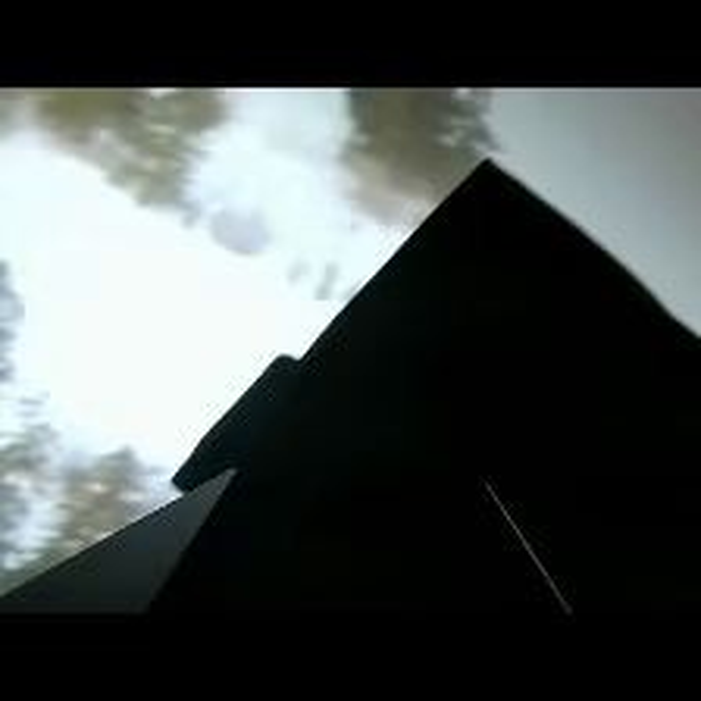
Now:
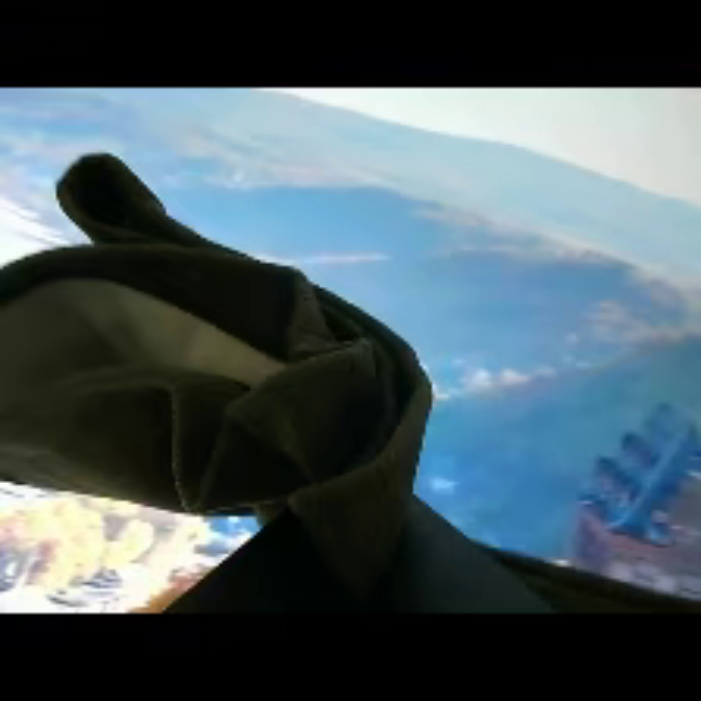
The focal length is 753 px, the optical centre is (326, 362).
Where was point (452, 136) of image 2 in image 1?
out of view
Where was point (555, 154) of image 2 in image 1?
out of view
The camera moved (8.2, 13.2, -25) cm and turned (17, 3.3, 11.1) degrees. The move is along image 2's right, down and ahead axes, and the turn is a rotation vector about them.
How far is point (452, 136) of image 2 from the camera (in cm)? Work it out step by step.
Same point in image 1: out of view, so can't triangulate
Depth by eye ≈ 62.7 cm
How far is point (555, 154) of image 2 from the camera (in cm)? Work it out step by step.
Same point in image 1: out of view, so can't triangulate
Depth by eye ≈ 62.7 cm
